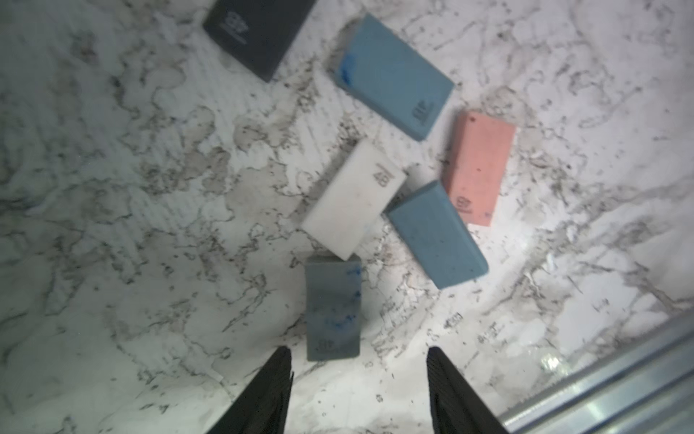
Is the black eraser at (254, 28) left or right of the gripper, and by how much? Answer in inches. 1.4 in to the left
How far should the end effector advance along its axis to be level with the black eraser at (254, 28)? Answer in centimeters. 4.4 cm
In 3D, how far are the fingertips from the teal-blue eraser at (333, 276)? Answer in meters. 0.031 m
